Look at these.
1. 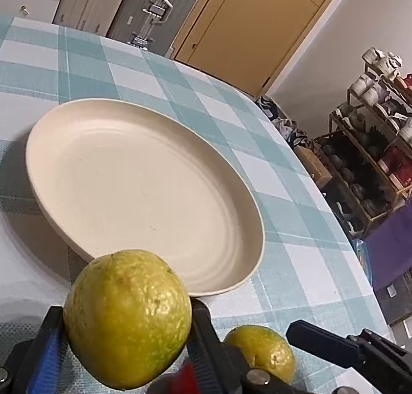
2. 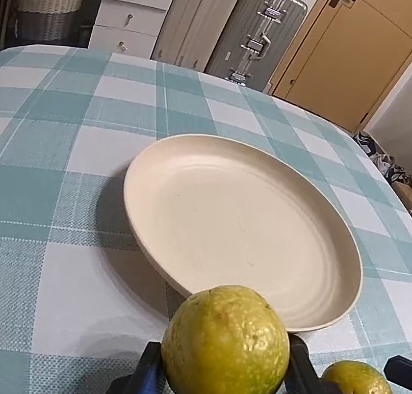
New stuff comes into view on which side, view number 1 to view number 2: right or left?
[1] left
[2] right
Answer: 1
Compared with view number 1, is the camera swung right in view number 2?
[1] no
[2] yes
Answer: 1
